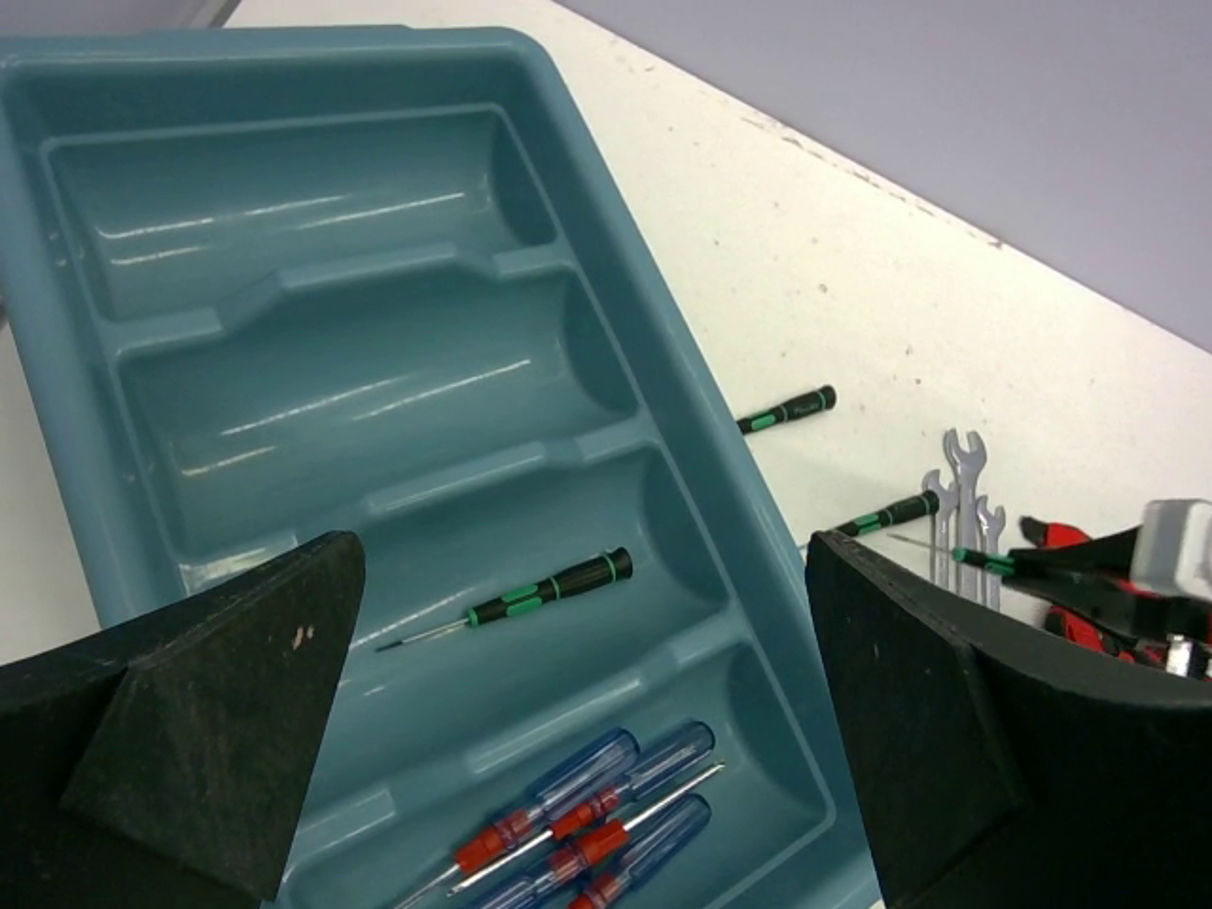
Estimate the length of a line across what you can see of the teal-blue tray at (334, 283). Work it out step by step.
Actual span ≈ 29.2 cm
Opposite edges: (87, 576), (716, 392)
Apparent span = √((716 − 87)² + (576 − 392)²) = 655 px
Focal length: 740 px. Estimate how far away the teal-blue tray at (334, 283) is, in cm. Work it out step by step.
Depth = focal length × actual span ÷ apparent span = 740 × 29.2 ÷ 655 = 33.0 cm
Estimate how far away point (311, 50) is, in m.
0.384
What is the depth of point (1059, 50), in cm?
55.0
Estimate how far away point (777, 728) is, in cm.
40.3
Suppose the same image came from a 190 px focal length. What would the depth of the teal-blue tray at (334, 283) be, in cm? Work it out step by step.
Depth = focal length × actual span ÷ apparent span = 190 × 29.2 ÷ 655 = 8.5 cm
